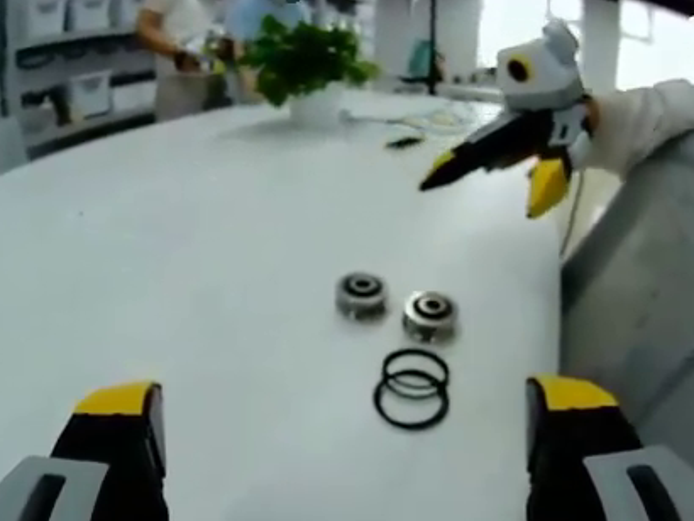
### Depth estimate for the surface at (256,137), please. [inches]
Somewhere near 32.5 inches.

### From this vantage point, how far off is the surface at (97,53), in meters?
It's 1.793 meters away.

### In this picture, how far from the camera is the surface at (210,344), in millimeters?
The depth is 246 millimeters.

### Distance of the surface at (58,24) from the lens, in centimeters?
Roughly 117.6 centimeters.

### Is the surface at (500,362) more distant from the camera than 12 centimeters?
yes

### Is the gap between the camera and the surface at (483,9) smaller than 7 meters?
yes

